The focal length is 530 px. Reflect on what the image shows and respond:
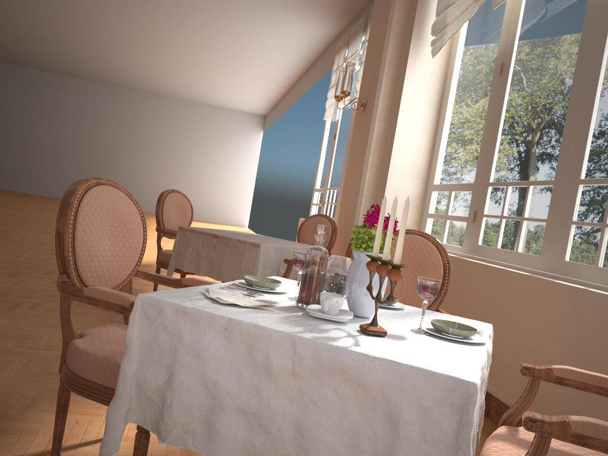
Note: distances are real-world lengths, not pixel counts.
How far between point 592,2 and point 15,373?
3.36 m

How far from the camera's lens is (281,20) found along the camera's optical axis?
8787 millimetres

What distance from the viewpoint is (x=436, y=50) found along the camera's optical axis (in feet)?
13.4

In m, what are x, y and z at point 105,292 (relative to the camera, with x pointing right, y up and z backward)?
(-0.55, -0.16, -1.46)

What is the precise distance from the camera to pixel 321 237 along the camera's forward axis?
4.54 feet

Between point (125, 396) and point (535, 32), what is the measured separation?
3140 mm

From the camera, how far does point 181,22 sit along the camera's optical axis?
979 centimetres

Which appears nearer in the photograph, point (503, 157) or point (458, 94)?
point (503, 157)

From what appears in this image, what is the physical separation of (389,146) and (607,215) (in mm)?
2173

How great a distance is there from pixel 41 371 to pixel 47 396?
11.8 inches

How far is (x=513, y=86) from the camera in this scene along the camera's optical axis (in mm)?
3349

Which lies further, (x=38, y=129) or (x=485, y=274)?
(x=38, y=129)

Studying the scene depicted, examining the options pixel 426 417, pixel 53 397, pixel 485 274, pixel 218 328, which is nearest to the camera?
pixel 426 417

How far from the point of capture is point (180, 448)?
193cm

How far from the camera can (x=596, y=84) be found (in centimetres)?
261

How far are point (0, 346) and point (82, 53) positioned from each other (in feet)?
42.2

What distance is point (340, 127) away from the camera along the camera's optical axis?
24.7 ft

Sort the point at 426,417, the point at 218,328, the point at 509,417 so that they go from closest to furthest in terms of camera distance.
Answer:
the point at 426,417 < the point at 218,328 < the point at 509,417

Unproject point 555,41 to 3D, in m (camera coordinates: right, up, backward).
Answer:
(1.43, 1.10, -3.00)

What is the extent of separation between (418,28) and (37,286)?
12.0 ft

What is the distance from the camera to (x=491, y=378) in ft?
9.30

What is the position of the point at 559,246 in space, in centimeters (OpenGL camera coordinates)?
(131, -6, -270)

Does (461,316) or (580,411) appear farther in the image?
(461,316)
